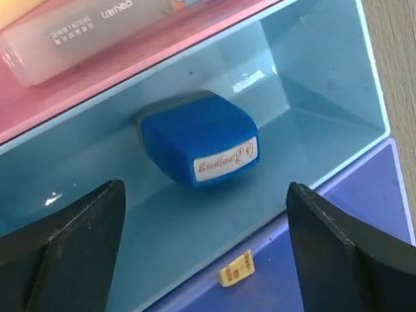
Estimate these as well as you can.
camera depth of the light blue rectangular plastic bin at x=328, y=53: 17.3 cm
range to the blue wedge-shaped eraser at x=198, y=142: 16.2 cm
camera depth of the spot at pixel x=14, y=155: 17.0 cm
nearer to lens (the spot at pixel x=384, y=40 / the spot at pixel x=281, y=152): the spot at pixel x=281, y=152
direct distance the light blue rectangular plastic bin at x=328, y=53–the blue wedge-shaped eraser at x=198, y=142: 7.2 cm
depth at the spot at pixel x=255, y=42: 20.6 cm
